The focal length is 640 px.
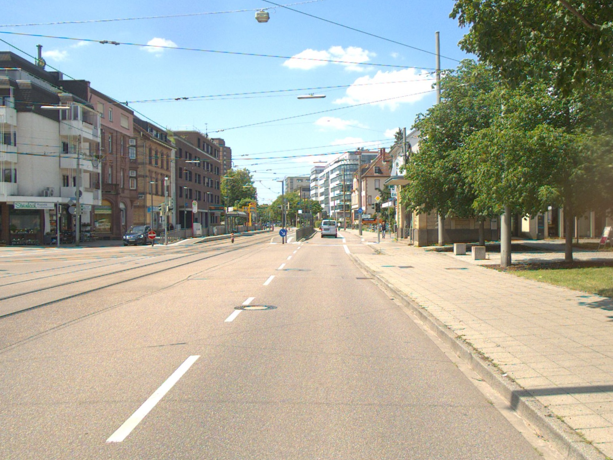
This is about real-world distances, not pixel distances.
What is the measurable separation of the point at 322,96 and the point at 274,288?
2463 cm

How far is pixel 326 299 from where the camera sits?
13.3 m

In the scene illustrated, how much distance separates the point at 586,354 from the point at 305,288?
9485 mm

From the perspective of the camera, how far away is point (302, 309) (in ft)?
38.6

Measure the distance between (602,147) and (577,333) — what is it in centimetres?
1308

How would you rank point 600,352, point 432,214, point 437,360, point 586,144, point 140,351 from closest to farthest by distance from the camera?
point 600,352 < point 437,360 < point 140,351 < point 586,144 < point 432,214

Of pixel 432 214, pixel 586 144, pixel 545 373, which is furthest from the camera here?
pixel 432 214

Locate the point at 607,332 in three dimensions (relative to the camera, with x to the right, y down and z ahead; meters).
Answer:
(3.74, 1.21, 7.72)

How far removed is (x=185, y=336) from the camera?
8879 millimetres

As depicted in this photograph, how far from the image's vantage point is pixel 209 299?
1360 cm

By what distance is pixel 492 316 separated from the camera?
31.4ft

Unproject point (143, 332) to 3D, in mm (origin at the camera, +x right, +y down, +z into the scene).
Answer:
(-2344, 1416, 9348)

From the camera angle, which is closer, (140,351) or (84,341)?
(140,351)

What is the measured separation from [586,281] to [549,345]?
8.01m

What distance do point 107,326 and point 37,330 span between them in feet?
3.39

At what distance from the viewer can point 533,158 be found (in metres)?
19.4

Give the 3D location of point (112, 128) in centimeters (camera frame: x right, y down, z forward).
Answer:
(-2110, -1061, 7062)

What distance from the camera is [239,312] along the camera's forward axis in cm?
1121

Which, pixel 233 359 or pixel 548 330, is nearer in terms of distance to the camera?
pixel 233 359

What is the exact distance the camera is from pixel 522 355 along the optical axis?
684 cm

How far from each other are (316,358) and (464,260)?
18.7 metres

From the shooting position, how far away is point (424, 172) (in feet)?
105

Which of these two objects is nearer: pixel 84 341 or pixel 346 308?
pixel 84 341
